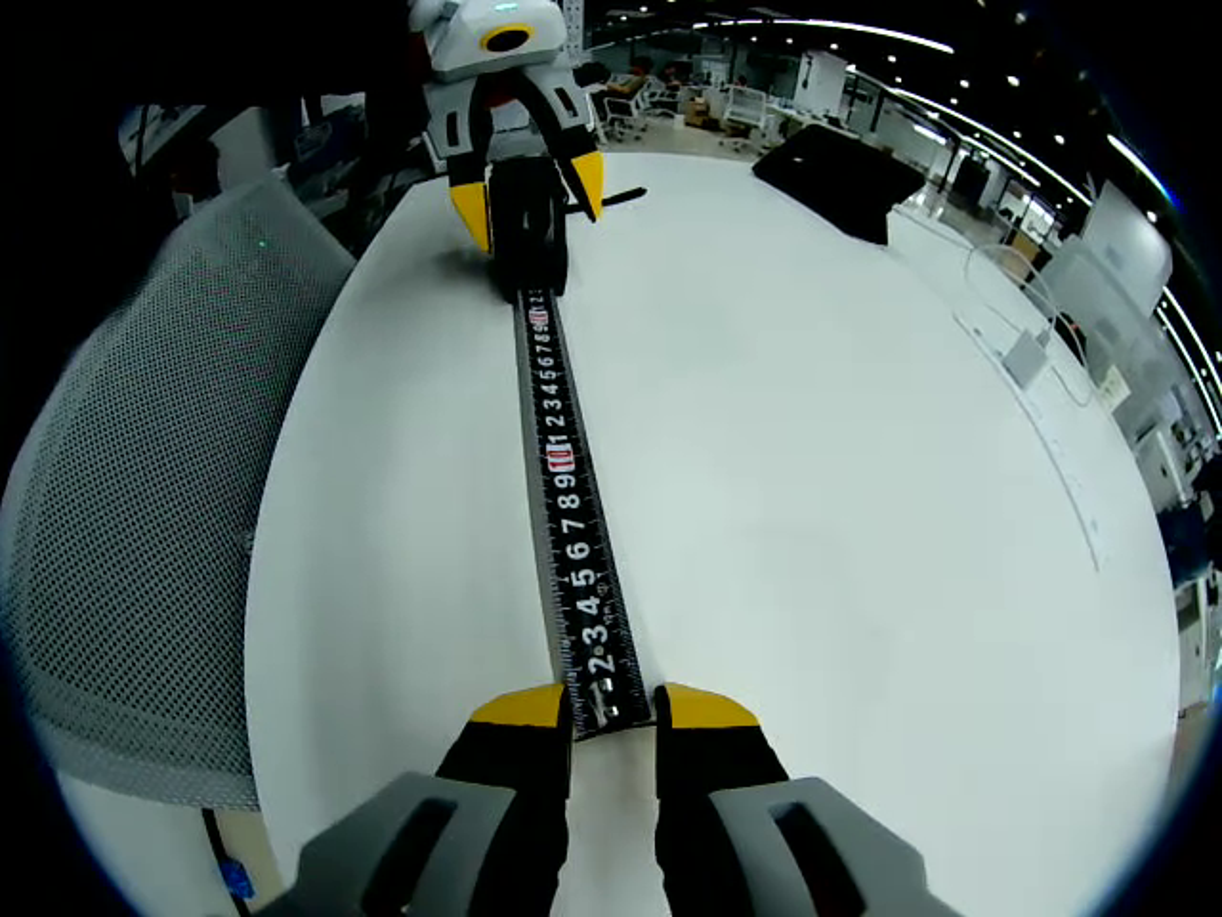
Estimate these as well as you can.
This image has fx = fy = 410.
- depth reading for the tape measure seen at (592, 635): 0.12 metres
